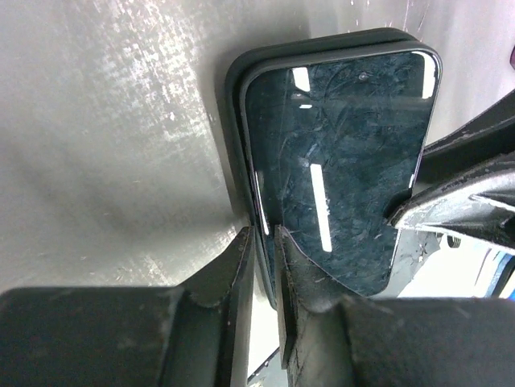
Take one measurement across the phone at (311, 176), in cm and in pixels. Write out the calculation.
True span ~ 7.7 cm
Edges: (250, 183), (417, 165)
Span in pixels = sqrt((417 - 250)**2 + (183 - 165)**2) = 168 px
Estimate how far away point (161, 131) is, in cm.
11.0
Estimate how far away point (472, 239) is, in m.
0.160
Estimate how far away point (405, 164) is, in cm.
14.2
